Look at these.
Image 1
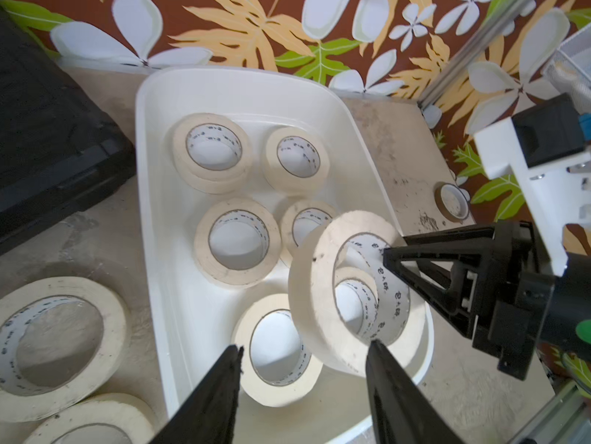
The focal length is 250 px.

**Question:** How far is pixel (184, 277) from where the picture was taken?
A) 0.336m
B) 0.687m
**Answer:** A) 0.336m

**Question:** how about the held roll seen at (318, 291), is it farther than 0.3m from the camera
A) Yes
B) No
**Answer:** B) No

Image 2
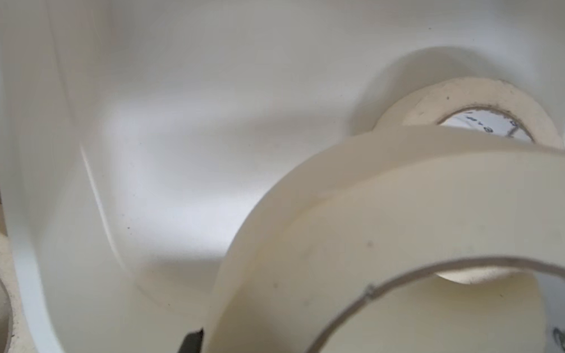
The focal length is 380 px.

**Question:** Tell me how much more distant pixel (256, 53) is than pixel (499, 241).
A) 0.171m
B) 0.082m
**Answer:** A) 0.171m

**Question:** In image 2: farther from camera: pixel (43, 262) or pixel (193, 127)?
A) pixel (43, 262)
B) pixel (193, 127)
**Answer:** B) pixel (193, 127)

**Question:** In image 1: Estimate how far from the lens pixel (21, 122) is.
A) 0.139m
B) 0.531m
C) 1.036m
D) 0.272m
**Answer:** D) 0.272m

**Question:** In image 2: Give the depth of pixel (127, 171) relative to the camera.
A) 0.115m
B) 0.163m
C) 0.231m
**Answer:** C) 0.231m

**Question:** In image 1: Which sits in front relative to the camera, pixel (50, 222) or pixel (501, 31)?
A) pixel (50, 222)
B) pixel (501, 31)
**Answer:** A) pixel (50, 222)

